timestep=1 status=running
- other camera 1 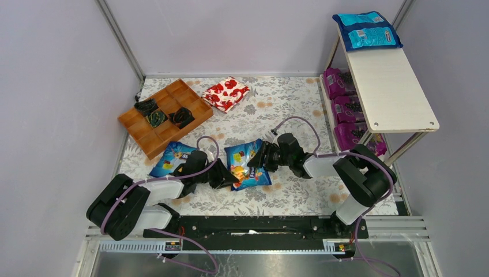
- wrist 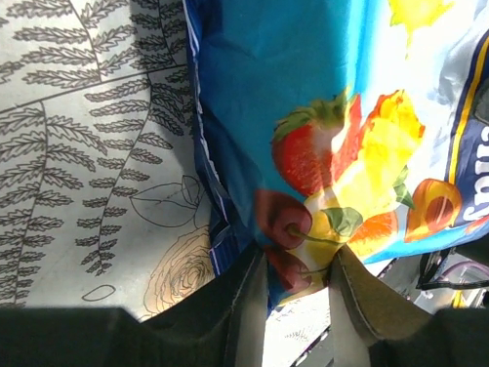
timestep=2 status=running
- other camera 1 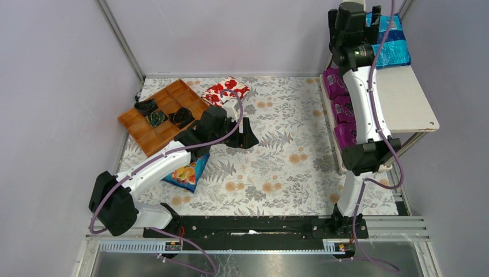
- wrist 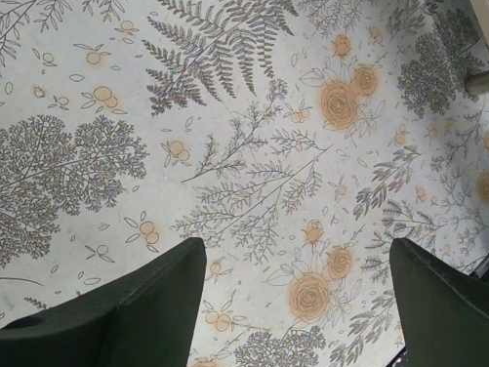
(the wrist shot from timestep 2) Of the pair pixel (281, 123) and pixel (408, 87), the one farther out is pixel (408, 87).
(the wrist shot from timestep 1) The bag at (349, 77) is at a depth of 0.10 m.
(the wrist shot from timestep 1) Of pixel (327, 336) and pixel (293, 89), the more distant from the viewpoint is pixel (327, 336).
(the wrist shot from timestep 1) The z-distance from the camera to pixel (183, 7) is 0.10 m.
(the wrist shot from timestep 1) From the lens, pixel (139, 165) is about 0.11 m away.
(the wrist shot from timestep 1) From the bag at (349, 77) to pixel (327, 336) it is 0.22 m.
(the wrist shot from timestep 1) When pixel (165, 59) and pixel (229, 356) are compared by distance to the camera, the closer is pixel (229, 356).
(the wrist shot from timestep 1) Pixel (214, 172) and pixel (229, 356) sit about 0.07 m from each other.
